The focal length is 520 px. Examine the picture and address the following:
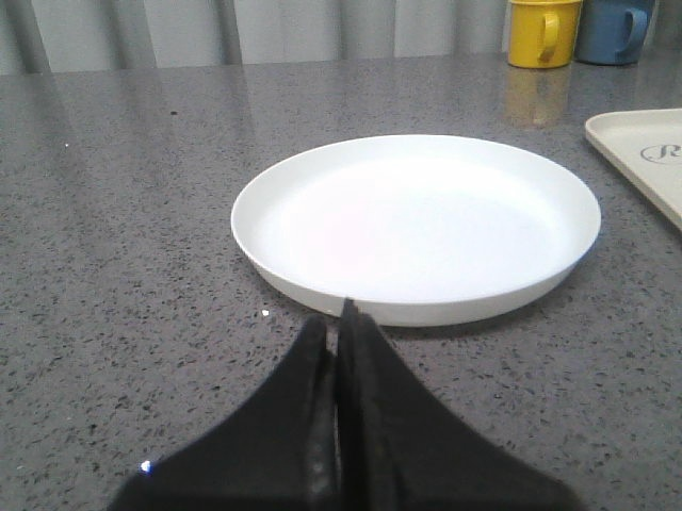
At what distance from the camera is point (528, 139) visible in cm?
39.6

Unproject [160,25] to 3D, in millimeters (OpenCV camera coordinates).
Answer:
(-231, -264, 671)

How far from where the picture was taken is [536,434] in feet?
0.546

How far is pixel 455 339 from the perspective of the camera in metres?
0.208

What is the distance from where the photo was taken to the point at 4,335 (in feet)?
0.746

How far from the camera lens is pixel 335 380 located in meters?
0.109

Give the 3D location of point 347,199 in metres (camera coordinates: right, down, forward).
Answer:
(0.004, -0.020, 0.325)

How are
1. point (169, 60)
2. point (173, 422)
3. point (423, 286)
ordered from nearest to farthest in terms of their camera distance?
point (173, 422), point (423, 286), point (169, 60)

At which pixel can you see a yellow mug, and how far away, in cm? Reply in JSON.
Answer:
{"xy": [542, 32], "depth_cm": 55.0}

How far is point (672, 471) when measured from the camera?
0.499 feet

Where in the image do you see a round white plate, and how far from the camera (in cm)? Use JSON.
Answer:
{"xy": [415, 223], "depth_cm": 29.3}

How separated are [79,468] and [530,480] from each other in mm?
156

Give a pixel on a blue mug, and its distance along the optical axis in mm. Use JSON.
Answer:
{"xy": [612, 32], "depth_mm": 550}

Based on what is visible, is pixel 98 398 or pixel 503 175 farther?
pixel 503 175

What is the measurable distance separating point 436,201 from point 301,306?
12.2 cm

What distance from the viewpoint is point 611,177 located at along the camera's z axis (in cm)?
33.0

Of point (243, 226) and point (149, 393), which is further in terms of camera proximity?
point (243, 226)

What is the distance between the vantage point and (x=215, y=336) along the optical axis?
0.715 ft

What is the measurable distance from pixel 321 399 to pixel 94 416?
134mm

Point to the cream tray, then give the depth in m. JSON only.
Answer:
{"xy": [639, 160], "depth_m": 0.343}

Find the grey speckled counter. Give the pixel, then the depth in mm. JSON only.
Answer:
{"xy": [116, 265], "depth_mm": 273}

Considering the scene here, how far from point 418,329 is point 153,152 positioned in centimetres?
29.3
